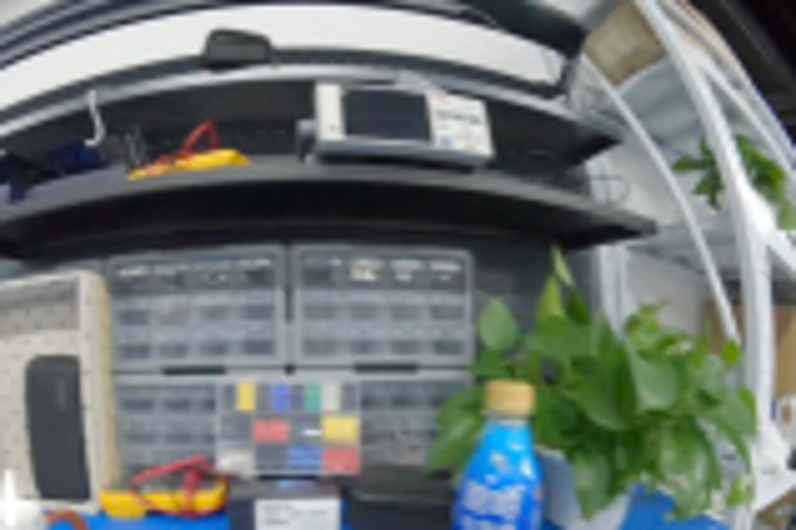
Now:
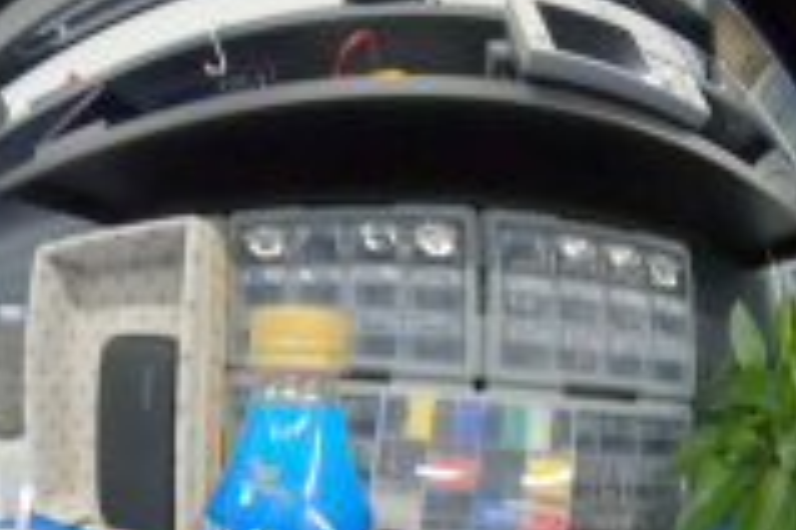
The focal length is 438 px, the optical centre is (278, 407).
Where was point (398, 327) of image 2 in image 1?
[229, 335]
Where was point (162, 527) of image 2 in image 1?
[81, 492]
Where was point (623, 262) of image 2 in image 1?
[406, 271]
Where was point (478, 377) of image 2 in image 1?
[287, 365]
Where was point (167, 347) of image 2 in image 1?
[72, 364]
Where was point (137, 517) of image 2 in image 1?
[63, 488]
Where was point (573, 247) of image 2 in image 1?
[361, 265]
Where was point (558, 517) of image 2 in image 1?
[351, 456]
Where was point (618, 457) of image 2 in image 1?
[405, 411]
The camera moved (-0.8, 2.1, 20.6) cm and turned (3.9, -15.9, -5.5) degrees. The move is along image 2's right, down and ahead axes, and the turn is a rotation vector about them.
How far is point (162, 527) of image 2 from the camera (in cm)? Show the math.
In image 1: (81, 492)
Lens distortion: too large to triangulate
Estimated depth ≈ 43.6 cm
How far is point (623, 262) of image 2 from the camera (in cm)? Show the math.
In image 1: (406, 271)
Lens distortion: too large to triangulate
Estimated depth ≈ 33.8 cm
